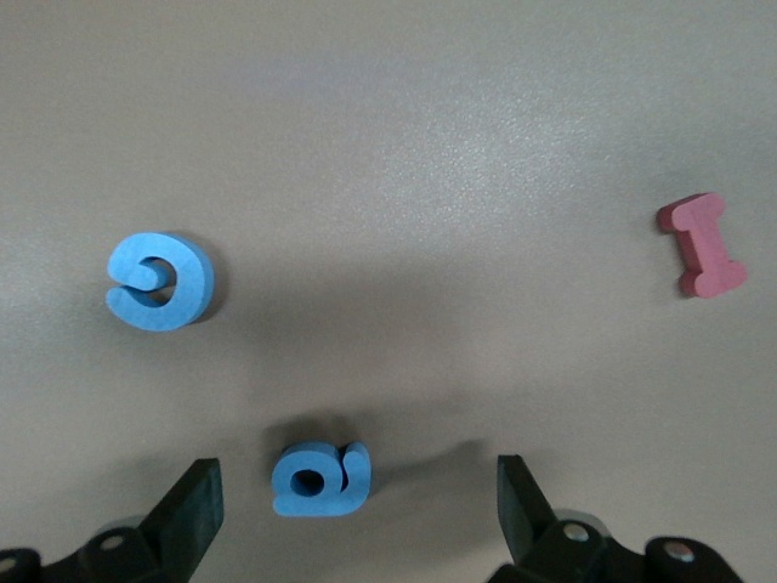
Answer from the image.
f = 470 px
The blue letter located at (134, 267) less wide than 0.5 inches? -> Nope.
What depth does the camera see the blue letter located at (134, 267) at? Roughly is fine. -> ~6 inches.
